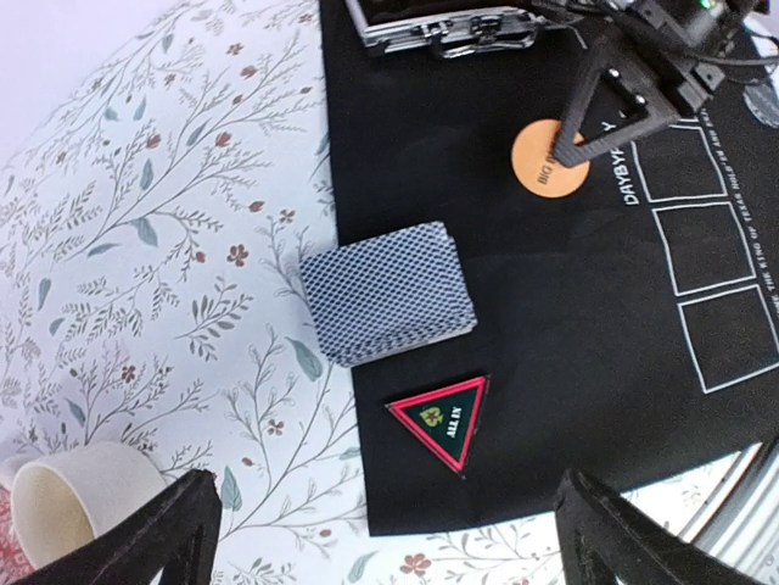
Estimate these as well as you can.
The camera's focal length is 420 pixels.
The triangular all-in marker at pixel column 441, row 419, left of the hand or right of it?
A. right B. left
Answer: A
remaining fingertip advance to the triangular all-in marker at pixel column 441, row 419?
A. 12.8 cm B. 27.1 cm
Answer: A
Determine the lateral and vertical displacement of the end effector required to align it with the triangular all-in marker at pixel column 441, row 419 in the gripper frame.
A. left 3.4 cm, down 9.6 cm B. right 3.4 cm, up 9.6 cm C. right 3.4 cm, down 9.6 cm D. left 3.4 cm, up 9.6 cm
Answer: C
